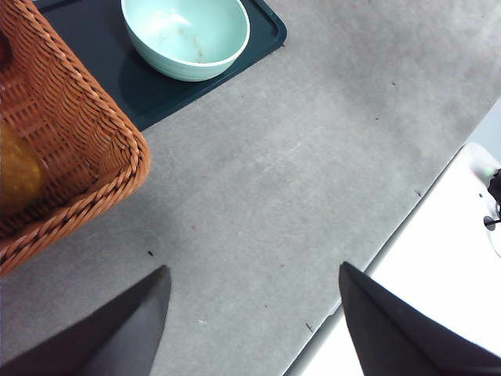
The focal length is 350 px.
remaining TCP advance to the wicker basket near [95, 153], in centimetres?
18.1
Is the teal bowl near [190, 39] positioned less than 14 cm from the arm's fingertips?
No
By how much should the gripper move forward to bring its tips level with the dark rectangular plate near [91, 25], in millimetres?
290
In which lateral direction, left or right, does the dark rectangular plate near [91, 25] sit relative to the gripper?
left
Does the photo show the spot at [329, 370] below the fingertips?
Yes
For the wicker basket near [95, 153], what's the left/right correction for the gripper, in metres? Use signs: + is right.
-0.134
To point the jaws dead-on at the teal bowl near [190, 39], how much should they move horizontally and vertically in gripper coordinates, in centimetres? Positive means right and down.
-7.4, -8.7
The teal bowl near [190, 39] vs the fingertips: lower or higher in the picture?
Higher
